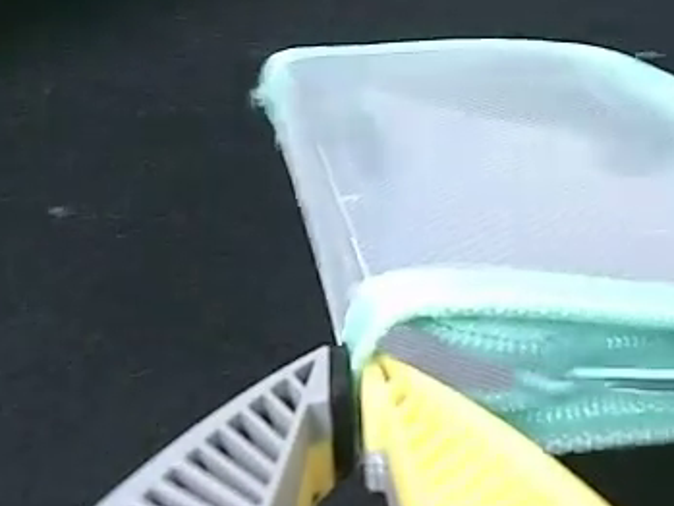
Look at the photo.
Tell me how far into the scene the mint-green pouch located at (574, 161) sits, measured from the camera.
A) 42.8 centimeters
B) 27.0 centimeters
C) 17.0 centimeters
B) 27.0 centimeters
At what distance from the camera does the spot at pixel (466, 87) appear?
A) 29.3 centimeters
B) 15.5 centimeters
A) 29.3 centimeters
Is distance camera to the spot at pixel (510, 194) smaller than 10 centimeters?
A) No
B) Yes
A) No
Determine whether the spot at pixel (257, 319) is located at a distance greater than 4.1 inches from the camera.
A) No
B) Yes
B) Yes
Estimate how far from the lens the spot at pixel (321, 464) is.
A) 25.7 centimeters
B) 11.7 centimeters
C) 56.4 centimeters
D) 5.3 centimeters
B) 11.7 centimeters
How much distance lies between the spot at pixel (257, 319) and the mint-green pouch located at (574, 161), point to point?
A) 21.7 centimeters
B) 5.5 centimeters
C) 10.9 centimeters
C) 10.9 centimeters
